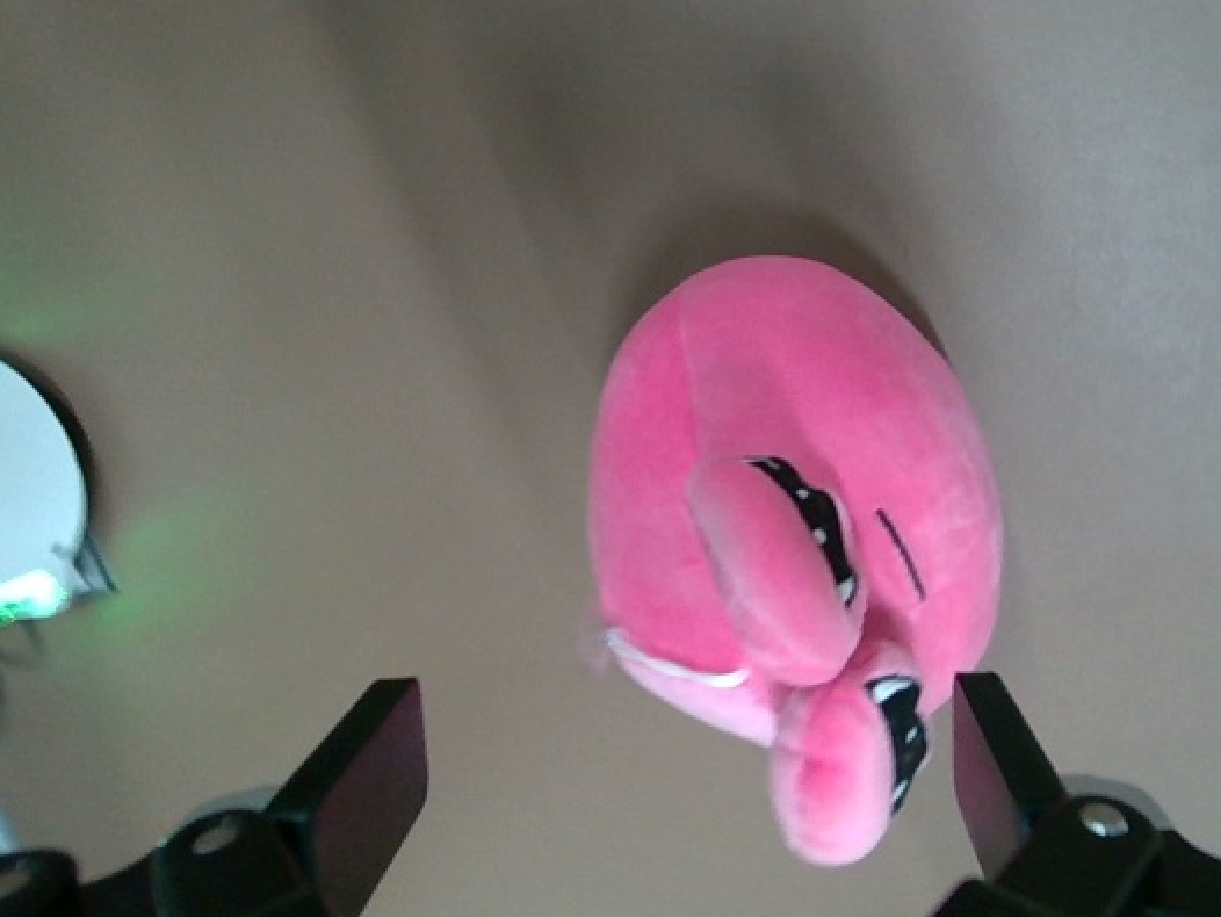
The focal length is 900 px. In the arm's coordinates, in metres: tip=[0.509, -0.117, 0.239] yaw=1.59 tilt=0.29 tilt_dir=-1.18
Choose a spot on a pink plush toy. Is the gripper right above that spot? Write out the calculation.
Pink plush toy: at (797, 509)
Spot straight below the gripper: (760, 566)
Error right in the picture ≈ 0.004 m
Error up in the picture ≈ 0.006 m
Picture right, in the arm's axes = (cos(yaw), sin(yaw)) = (cos(1.59), sin(1.59)) = (-0.019, 1.000)
Picture up, in the arm's axes = (-sin(yaw), cos(yaw)) = (-1.000, -0.019)
Move = error right * picture right + error up * picture up = 0.004 * (-0.019, 1.000) + 0.006 * (-1.000, -0.019) = (-0.006, 0.004) m
Goal = tip + move = (0.509, -0.117) + (-0.006, 0.004) = (0.503, -0.113) m
Length of the move = sqrt((-0.006)^2 + 0.004^2) = 0.007 m
Lined up (within 0.02 m)? 0.007 < 0.02, so yes
